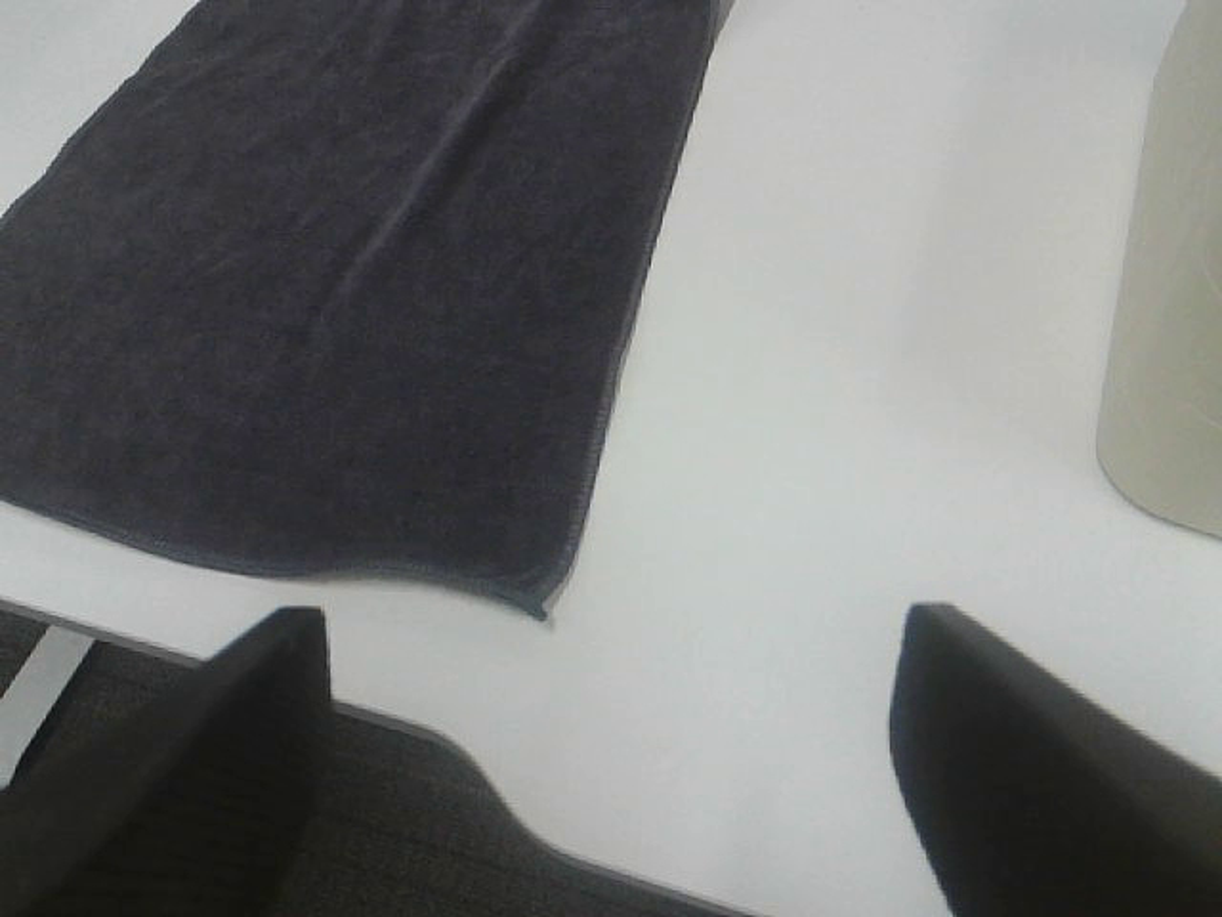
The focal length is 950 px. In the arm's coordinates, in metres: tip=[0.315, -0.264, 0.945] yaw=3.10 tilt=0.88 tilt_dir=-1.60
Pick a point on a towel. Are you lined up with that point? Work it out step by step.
Towel: pixel (363, 268)
Spot straight below the gripper: (597, 857)
Gap right in the image: about -0.113 m
Gap up in the image: about 0.262 m
Image right, in the arm's axes = (cos(yaw), sin(yaw)) = (cos(3.10), sin(3.10)) = (-0.999, 0.042)
Image up, in the arm's axes = (-sin(yaw), cos(yaw)) = (-0.042, -0.999)
Move = gap right * image right + gap up * image up = -0.113 * (-0.999, 0.042) + 0.262 * (-0.042, -0.999) = (0.102, -0.266) m
New position = tip + move = (0.315, -0.264) + (0.102, -0.266) = (0.417, -0.530) m
Length of the move = sqrt(0.102^2 + (-0.266)^2) = 0.285 m
Lined up (within 0.02 m)? 0.285 >= 0.02, so no
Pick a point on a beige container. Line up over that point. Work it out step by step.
Beige container: pixel (1169, 306)
Spot straight below the gripper: (597, 857)
Gap right in the image: about 0.200 m
Gap up in the image: about 0.171 m
Image right, in the arm's axes = (cos(yaw), sin(yaw)) = (cos(3.10), sin(3.10)) = (-0.999, 0.042)
Image up, in the arm's axes = (-sin(yaw), cos(yaw)) = (-0.042, -0.999)
Move = gap right * image right + gap up * image up = 0.200 * (-0.999, 0.042) + 0.171 * (-0.042, -0.999) = (-0.207, -0.162) m
New position = tip + move = (0.315, -0.264) + (-0.207, -0.162) = (0.108, -0.426) m
Length of the move = sqrt((-0.207)^2 + (-0.162)^2) = 0.263 m
Already lined up (within 0.02 m)? 0.263 >= 0.02, so no
